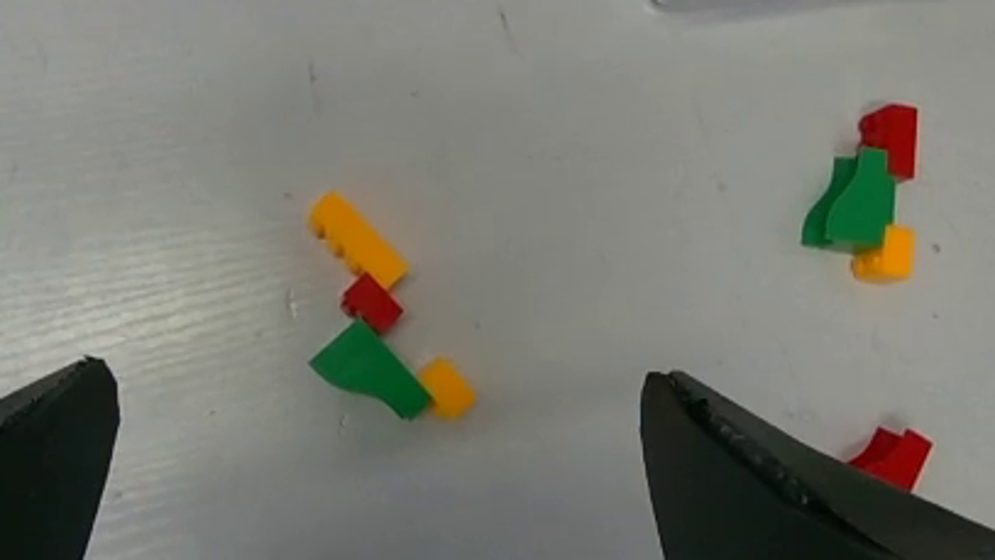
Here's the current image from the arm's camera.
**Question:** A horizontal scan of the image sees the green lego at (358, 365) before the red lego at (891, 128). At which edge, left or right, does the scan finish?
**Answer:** right

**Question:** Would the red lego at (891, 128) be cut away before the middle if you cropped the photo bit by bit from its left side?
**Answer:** no

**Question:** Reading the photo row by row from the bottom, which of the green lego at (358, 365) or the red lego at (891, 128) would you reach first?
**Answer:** the green lego

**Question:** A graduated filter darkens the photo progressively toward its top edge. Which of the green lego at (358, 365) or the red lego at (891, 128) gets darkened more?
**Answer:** the red lego

